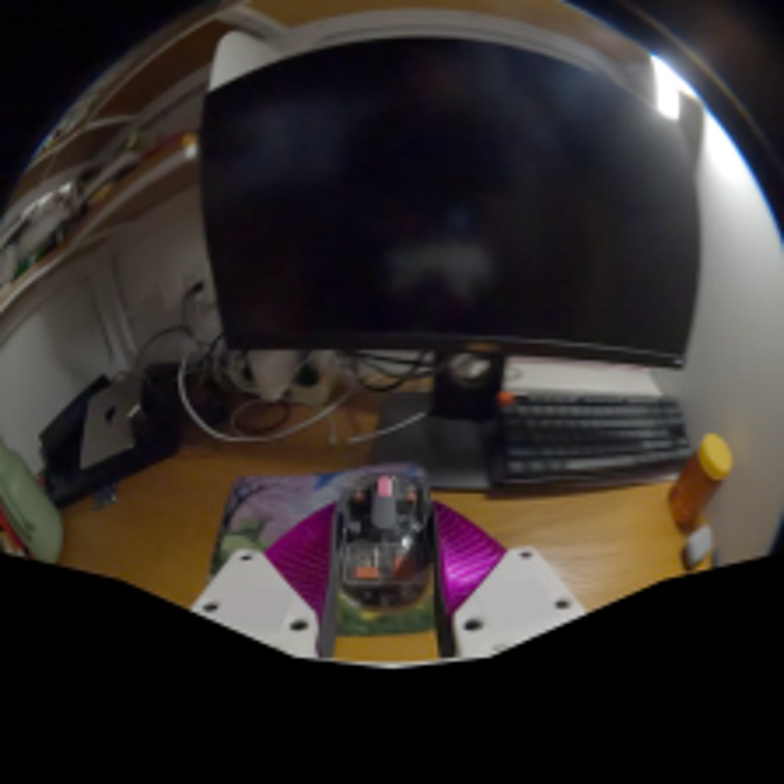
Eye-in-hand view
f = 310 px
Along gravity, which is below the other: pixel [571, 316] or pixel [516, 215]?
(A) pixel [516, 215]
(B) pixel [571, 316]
(B) pixel [571, 316]
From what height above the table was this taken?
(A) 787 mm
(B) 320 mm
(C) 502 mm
(B) 320 mm
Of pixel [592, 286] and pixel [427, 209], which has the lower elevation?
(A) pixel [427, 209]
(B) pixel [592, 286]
(B) pixel [592, 286]
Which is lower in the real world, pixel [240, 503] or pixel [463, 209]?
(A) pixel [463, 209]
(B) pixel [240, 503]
(B) pixel [240, 503]
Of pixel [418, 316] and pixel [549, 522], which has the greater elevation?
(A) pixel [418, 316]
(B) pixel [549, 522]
(A) pixel [418, 316]
